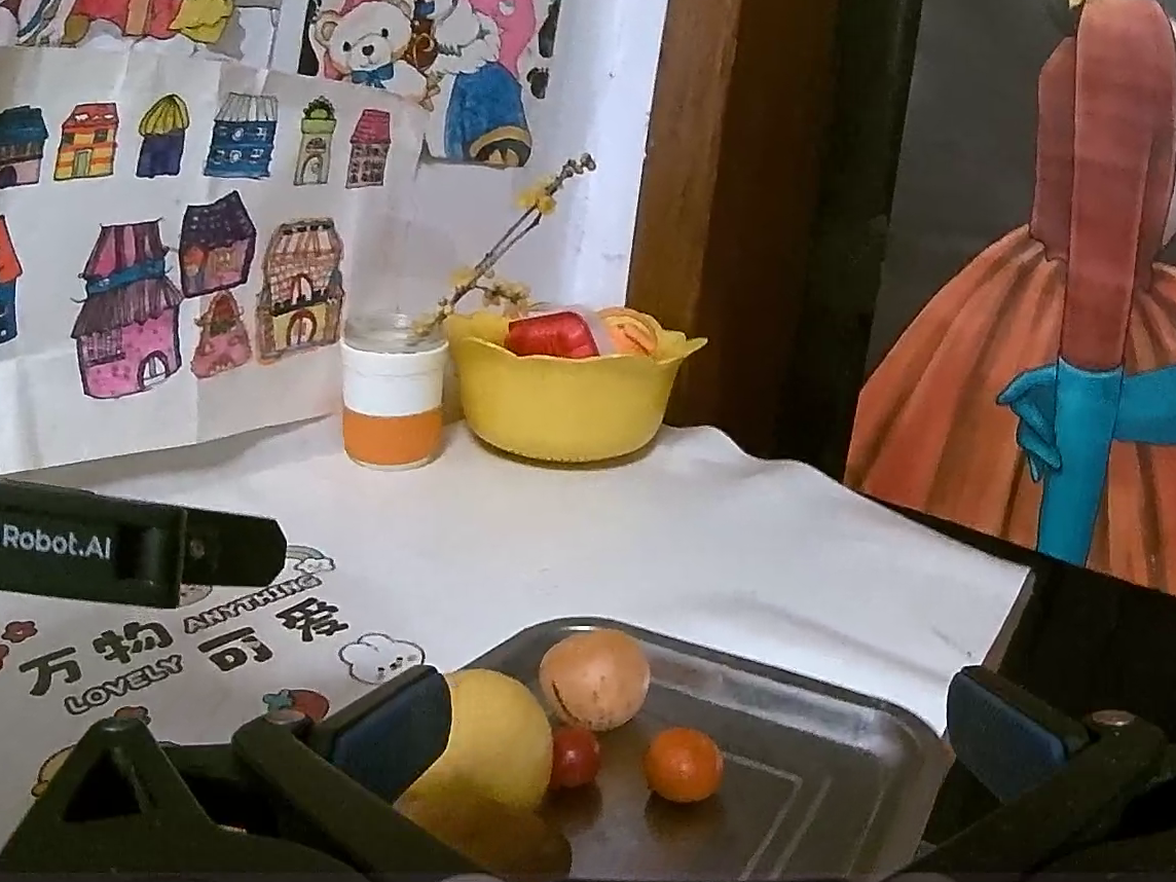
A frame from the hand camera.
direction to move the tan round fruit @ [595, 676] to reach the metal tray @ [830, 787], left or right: right
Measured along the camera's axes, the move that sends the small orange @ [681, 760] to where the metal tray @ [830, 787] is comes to 6 cm right, 2 cm down and 2 cm forward.
